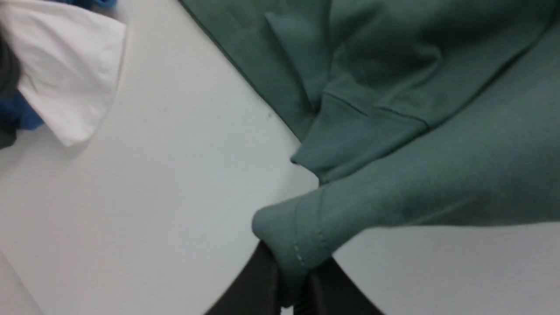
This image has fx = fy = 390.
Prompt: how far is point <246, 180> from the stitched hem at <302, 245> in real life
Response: The actual distance between the stitched hem at <302, 245> and point <246, 180> is close to 22.7 cm.

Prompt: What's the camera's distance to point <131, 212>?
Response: From the lens, point <131, 212> is about 39.2 cm away.

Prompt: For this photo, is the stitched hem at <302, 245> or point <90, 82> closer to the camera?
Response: Comparing the stitched hem at <302, 245> and point <90, 82>, the smaller distance from the camera belongs to the stitched hem at <302, 245>.

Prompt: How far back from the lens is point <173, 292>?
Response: Point <173, 292> appears at a camera distance of 37.9 cm.

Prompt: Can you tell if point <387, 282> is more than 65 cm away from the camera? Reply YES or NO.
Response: NO

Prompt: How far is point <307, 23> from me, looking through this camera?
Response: Point <307, 23> appears at a camera distance of 28.5 cm.

